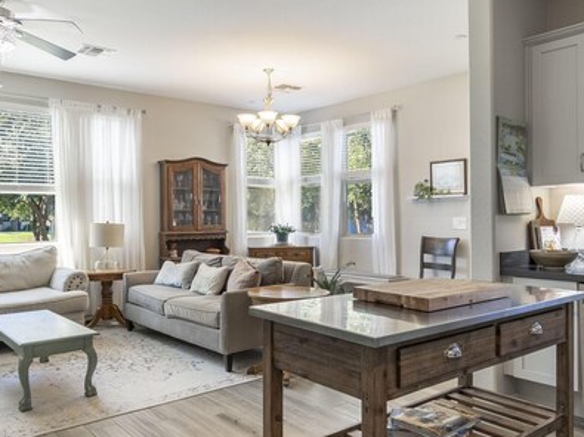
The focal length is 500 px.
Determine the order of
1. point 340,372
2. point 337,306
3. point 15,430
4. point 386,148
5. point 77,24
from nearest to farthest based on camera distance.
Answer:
1. point 340,372
2. point 337,306
3. point 15,430
4. point 77,24
5. point 386,148

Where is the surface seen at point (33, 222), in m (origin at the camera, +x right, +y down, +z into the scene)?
(-2.89, 0.05, 5.66)

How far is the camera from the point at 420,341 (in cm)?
138

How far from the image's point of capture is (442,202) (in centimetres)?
566

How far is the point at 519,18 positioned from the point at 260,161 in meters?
4.72

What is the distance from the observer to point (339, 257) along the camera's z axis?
22.4ft

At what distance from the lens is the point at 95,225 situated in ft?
18.0

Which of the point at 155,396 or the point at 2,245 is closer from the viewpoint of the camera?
the point at 155,396

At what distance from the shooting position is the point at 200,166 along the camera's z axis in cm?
649

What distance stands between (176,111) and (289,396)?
4401 millimetres

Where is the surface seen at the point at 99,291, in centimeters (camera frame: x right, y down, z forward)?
(-222, 85, 581)

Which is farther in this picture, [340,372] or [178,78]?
[178,78]

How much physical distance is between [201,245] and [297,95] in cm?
231

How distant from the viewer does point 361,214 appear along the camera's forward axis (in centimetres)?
673

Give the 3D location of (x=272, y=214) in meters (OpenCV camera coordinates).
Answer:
(-0.29, -0.05, 7.62)

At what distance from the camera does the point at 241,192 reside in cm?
701

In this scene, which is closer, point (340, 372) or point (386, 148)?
point (340, 372)

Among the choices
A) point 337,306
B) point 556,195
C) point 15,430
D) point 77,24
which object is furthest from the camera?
point 77,24

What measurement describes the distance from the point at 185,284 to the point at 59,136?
7.27ft

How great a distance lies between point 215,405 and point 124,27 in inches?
118

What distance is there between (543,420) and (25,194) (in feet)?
17.8

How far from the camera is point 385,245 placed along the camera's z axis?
6111 millimetres

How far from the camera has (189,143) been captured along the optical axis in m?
6.71
